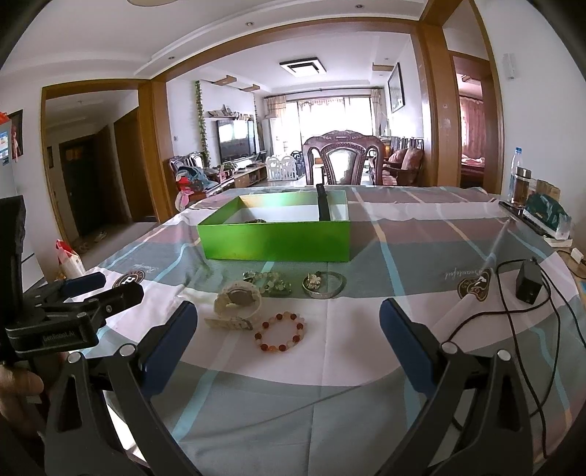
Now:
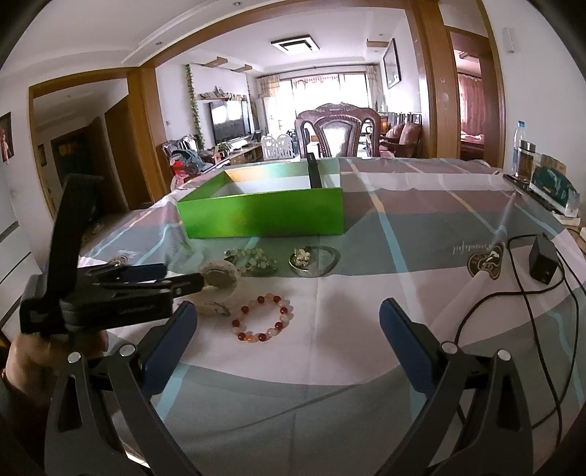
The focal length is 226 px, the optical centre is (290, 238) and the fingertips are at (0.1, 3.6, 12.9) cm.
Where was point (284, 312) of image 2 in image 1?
[300, 327]
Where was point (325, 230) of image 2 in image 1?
[333, 258]
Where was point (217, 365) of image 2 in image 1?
[244, 371]
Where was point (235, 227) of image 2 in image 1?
[251, 251]
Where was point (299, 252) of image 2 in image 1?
[311, 277]
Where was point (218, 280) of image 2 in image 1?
[241, 299]
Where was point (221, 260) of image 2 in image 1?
[243, 281]
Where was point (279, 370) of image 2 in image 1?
[297, 374]
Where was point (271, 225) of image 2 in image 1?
[285, 251]
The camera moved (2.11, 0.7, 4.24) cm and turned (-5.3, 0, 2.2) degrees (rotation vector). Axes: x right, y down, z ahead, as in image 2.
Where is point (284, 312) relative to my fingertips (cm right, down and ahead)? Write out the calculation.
In image 1: (300, 327)
Lens distortion: small
Corrected for the turn = (300, 327) rotated by (5.3, 0, -2.2) degrees = (303, 303)
Parallax in x = 303 − 284 = 19 px
Pixels from centre = 303 − 290 = 13 px
Depth = (focal length × move right − pixels from centre × move ahead) ÷ parallax = (226 × 2.11 − 13 × 4.24) ÷ 19 = (476.86 − 55.12) ÷ 19 = 421.74 ÷ 19 = 22.2 cm
Right of the camera ≈ -0.5 cm
Down from the camera ≈ 7.6 cm
From the fingertips = (right, down, depth) − fingertips = (-0.5, 7.6, 22.2) − (0.1, 3.6, 12.9) = (-0.6, 4.0, 9.3) cm
If I closed now, would that point be between the fingertips? no
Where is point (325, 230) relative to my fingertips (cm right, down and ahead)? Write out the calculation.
In image 1: (333, 258)
Lens distortion: small
Corrected for the turn = (333, 258) rotated by (5.3, 0, -2.2) degrees = (333, 235)
Parallax in x = 333 − 325 = 8 px, too small to triangulate
Estimated depth ≈ 32.9 cm
Right of the camera = (x − centre x) × depth ÷ focal length = (325 − 290) × 32.9 ÷ 226 = 5.1 cm
Down from the camera = (y − centre y) × depth ÷ focal length = (230 − 238) × 32.9 ÷ 226 = -1.2 cm
From the fingertips = (right, down, depth) − fingertips = (5.1, -1.2, 32.9) − (0.1, 3.6, 12.9) = (5.0, -4.8, 20.0) cm
If I closed now, would that point be between the fingertips? no
